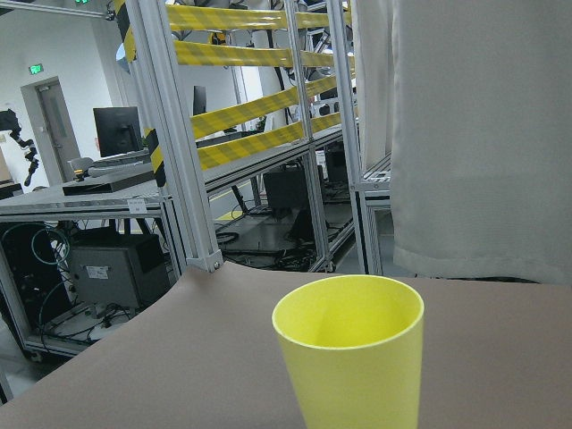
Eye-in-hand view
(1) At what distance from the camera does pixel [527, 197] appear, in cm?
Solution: 89.6 cm
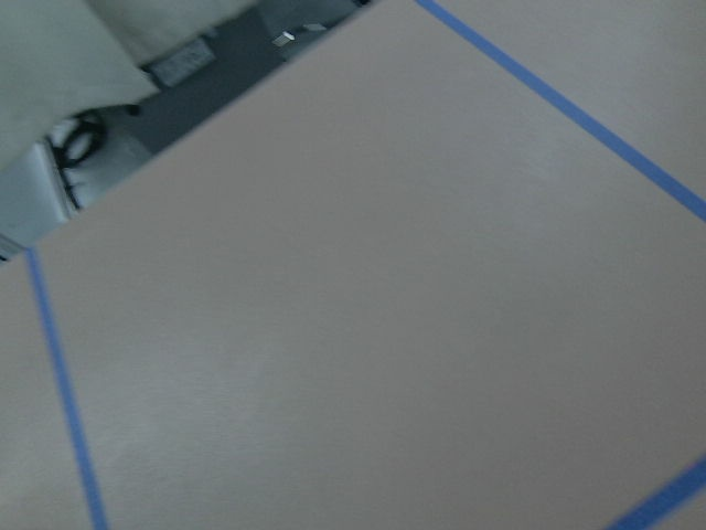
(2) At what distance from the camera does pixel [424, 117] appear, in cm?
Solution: 39.3 cm
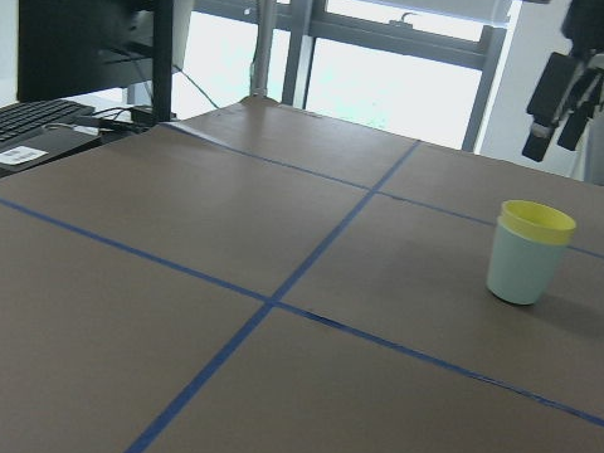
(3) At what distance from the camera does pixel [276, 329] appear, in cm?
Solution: 53.5 cm
